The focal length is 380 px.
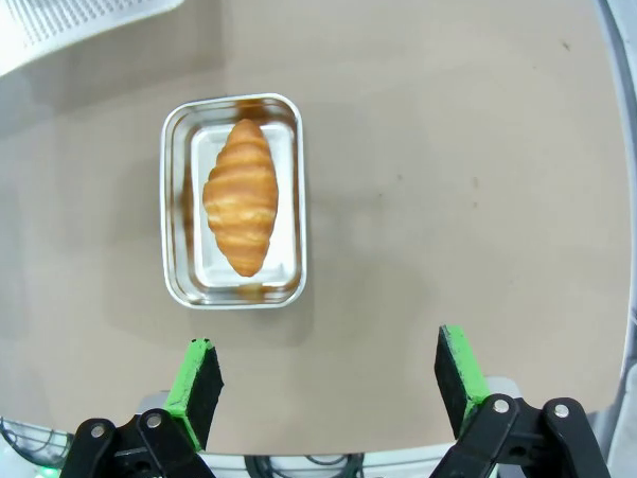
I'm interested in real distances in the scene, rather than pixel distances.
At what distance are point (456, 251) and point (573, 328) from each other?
182 mm

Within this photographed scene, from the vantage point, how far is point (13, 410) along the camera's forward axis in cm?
38.8

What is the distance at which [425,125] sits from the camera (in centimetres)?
36.5

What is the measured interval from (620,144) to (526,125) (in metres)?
0.148

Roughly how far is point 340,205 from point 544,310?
0.253 m

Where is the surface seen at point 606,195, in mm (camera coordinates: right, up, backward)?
(341, 55, -363)

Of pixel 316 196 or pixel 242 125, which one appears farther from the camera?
pixel 316 196

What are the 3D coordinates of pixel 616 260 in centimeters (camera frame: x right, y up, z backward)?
(36.0, -2.2, -36.5)

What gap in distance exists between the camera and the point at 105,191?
372mm

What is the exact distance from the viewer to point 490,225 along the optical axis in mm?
367

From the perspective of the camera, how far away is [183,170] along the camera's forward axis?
0.368 metres

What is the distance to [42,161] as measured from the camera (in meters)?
0.372

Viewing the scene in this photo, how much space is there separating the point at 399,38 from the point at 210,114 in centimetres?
21.0

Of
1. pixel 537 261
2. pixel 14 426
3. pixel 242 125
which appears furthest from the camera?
pixel 14 426

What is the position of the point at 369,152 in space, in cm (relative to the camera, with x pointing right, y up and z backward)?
(5.0, 8.5, -36.7)

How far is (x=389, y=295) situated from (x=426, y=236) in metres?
0.068

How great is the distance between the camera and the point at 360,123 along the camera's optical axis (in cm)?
36.6

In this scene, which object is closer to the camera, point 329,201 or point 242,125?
point 242,125

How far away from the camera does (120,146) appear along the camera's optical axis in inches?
14.57

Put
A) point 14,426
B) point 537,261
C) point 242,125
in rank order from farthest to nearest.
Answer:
1. point 14,426
2. point 537,261
3. point 242,125

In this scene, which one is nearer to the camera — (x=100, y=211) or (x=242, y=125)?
(x=242, y=125)

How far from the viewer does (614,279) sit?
0.366 metres

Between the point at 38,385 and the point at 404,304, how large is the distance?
1.553 ft
